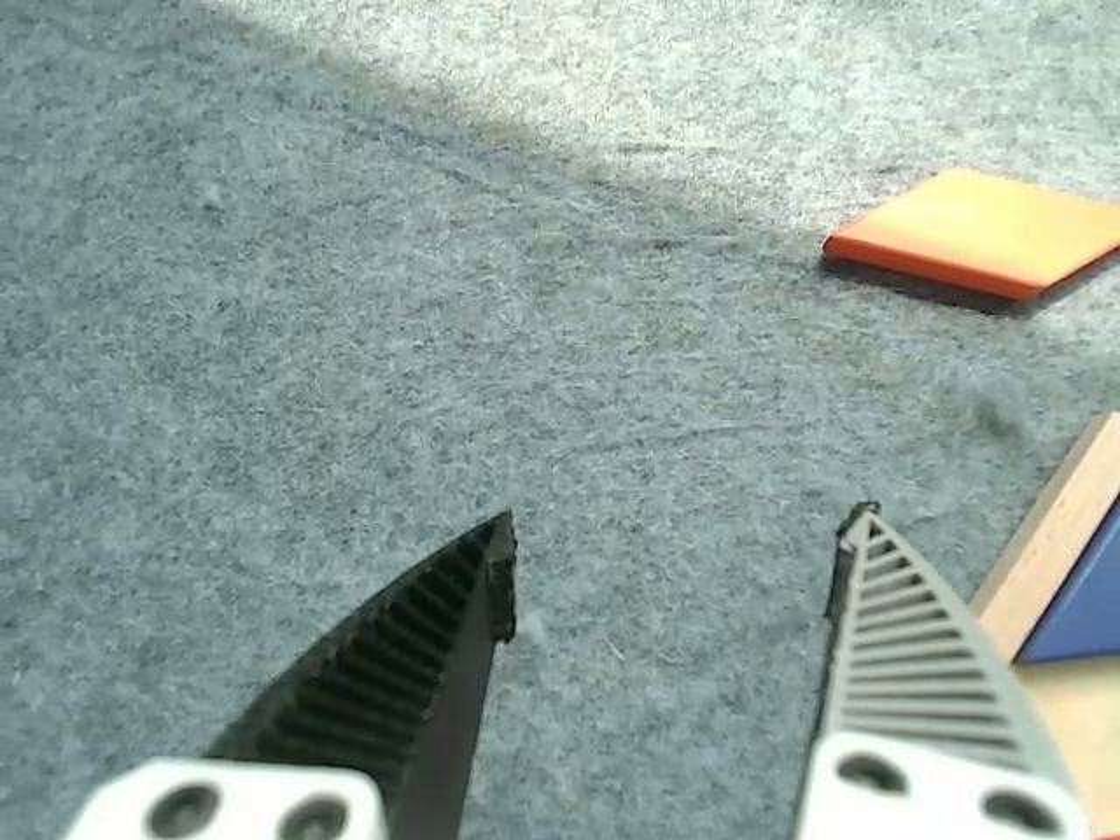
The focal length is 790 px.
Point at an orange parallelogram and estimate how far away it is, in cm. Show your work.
Pixel: (980, 228)
Edge pixels: (870, 208), (1101, 260)
Span in the image = √((1101 - 870)² + (260 - 208)²) = 237 px
True span ≈ 5.2 cm
Distance from the camera = focal length · true span / span in the image = 790 · 5.2 / 237 = 17.3 cm
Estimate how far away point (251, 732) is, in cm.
8.2
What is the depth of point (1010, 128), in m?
0.195
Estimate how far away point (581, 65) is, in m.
0.202
